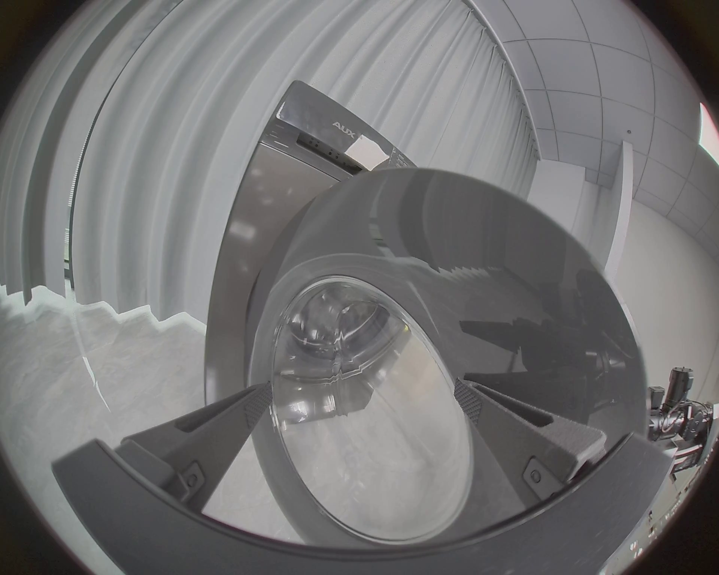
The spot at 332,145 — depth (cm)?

26.3 cm

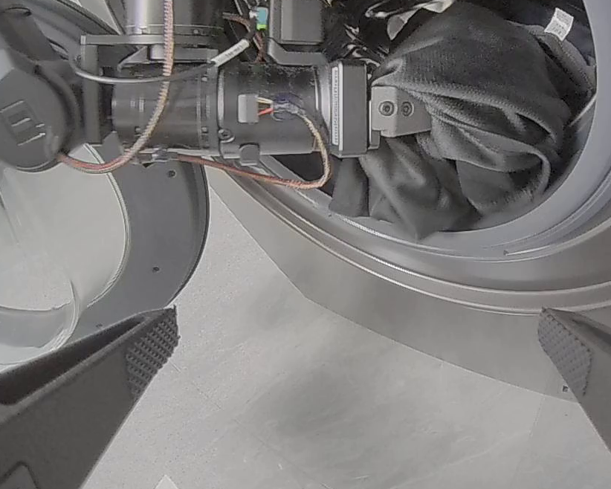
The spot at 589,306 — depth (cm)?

23.3 cm

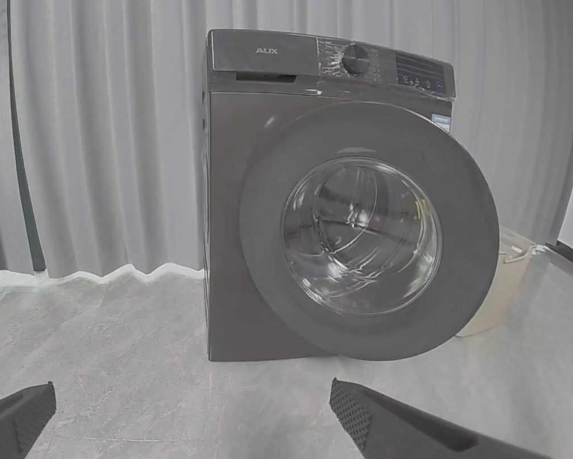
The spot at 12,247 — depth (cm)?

86.6 cm

